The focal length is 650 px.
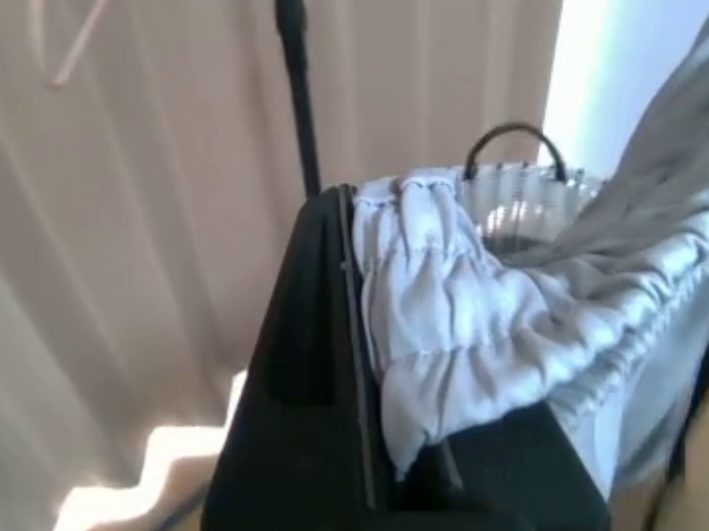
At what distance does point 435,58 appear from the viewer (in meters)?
1.122

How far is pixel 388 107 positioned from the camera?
110.2 centimetres

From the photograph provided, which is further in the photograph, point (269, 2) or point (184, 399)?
point (184, 399)

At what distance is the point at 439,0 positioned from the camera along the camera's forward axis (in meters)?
1.060

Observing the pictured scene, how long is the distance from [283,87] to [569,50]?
0.763 meters

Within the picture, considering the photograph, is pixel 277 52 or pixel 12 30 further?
pixel 277 52

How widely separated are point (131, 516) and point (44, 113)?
0.705 m

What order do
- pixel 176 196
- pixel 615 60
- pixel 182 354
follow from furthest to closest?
pixel 615 60 > pixel 182 354 > pixel 176 196

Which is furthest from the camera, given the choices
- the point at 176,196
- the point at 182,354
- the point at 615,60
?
the point at 615,60

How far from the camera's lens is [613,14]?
1.289 meters

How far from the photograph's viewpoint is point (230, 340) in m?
1.143

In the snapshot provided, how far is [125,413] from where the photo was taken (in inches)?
40.85

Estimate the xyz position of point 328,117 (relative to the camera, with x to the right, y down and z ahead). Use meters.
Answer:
(-0.042, -0.238, 1.014)

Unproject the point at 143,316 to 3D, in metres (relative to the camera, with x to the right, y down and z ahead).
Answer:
(-0.319, 0.076, 0.956)

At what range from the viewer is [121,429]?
1.038m

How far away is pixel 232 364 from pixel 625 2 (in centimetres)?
102.9

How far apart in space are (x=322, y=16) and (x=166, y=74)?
9.96 inches

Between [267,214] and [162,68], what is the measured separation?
31.5 cm

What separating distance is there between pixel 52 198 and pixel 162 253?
18.6 centimetres

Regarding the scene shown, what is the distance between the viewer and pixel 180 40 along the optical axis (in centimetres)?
78.2

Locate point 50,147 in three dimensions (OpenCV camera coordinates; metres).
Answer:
(-0.359, -0.141, 0.731)

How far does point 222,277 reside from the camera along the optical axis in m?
1.044

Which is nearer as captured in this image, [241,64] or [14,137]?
[14,137]
